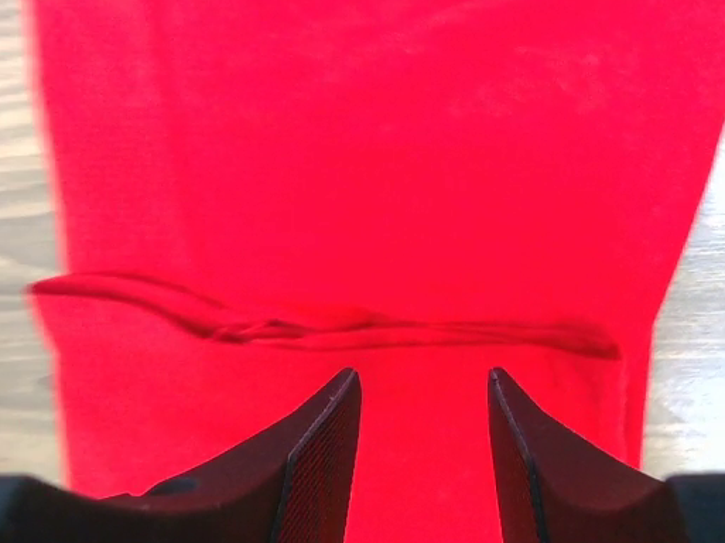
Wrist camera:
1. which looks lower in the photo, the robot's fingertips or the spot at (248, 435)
the spot at (248, 435)
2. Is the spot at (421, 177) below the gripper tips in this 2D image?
no
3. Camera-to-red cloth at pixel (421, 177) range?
about 19.5 centimeters
